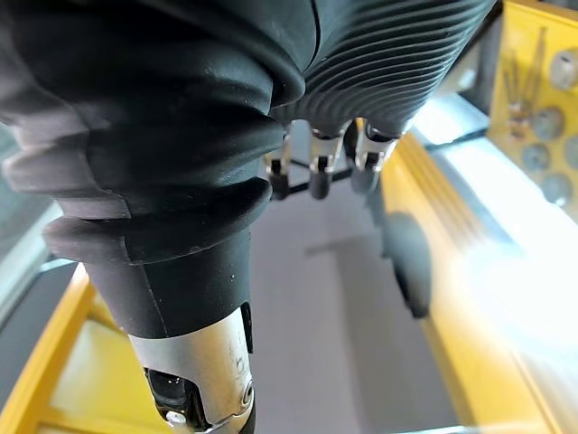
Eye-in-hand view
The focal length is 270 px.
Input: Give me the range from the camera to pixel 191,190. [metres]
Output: About 0.057 metres
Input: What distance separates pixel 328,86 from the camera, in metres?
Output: About 0.101 metres
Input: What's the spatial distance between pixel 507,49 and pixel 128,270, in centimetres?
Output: About 118.6 centimetres
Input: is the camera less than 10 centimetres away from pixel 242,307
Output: Yep
